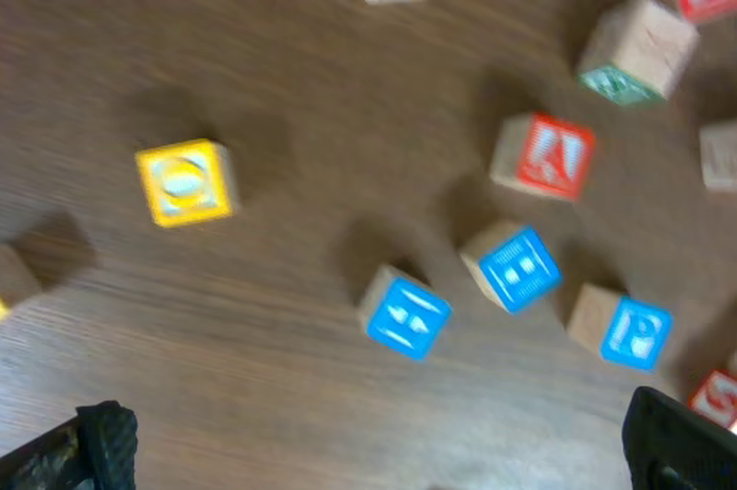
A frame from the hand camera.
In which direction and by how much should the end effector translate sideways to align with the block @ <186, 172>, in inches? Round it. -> 3 inches to the left
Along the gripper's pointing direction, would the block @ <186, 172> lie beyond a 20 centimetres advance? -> No
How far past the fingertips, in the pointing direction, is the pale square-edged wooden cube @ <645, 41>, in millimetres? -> 152 millimetres
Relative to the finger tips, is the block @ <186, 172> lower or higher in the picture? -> Higher
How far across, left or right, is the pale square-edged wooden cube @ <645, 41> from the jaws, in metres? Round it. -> 0.12 metres to the right
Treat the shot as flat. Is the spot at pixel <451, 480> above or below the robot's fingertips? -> Below
